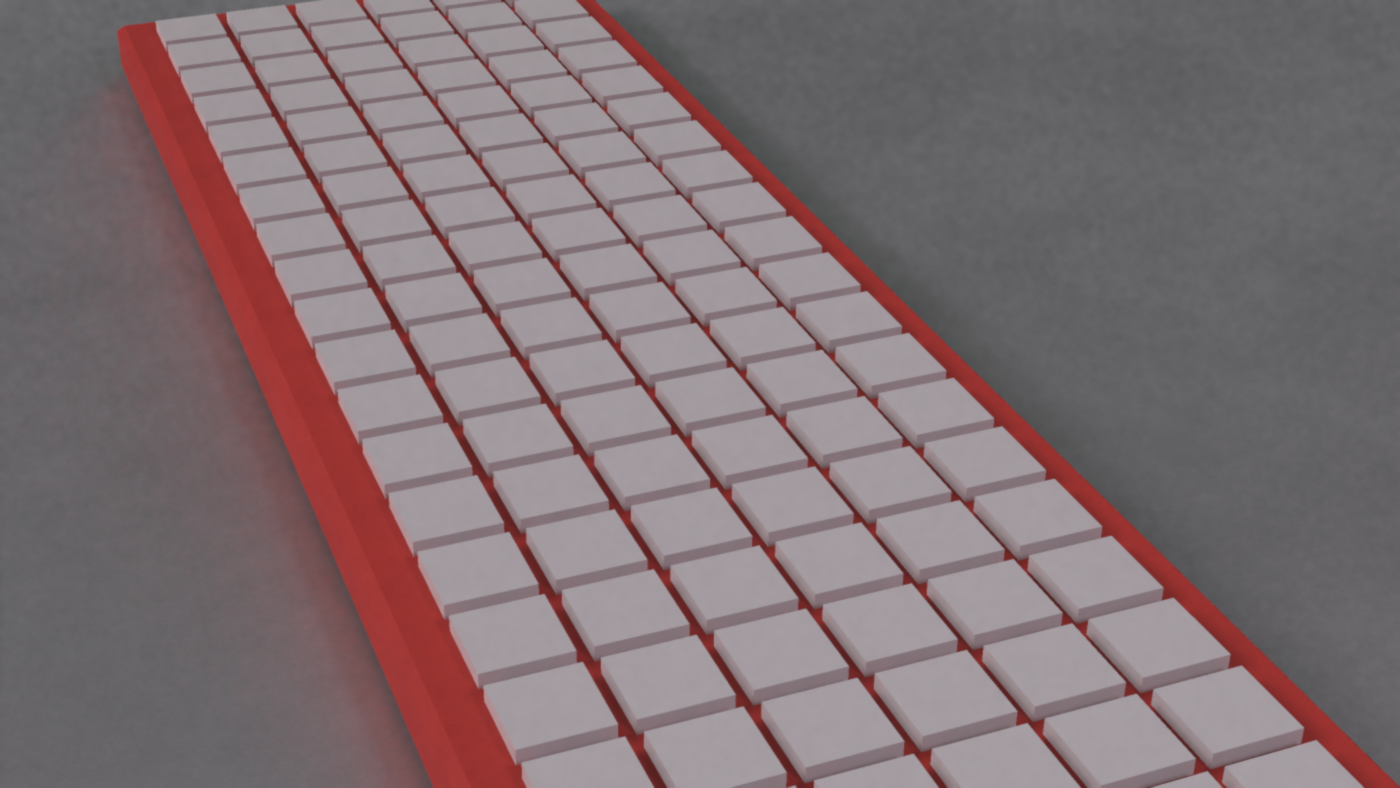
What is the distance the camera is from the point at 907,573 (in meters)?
0.347

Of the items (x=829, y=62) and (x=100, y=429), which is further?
(x=829, y=62)

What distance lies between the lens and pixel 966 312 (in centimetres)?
45.6

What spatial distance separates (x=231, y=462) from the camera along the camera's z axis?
401 mm

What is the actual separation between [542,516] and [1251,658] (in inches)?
4.71

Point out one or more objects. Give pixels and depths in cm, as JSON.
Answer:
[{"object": "keyboard", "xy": [664, 438], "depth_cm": 37.8}]

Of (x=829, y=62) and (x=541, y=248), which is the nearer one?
(x=541, y=248)

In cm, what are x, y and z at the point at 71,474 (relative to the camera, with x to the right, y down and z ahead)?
(-12.0, 1.5, 39.7)

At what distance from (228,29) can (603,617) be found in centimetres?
28.9

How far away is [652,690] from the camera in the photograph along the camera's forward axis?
31.5cm

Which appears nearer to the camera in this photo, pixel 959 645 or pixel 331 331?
pixel 959 645

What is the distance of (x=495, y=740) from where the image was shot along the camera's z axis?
0.310m

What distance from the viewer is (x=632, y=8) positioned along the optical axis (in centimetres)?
61.8

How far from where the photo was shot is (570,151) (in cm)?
48.7

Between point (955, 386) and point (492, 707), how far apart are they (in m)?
0.124

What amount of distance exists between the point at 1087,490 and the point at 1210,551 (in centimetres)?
2.8

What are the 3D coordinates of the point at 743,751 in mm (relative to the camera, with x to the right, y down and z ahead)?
(6, 52, 303)

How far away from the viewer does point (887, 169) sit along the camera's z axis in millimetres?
521
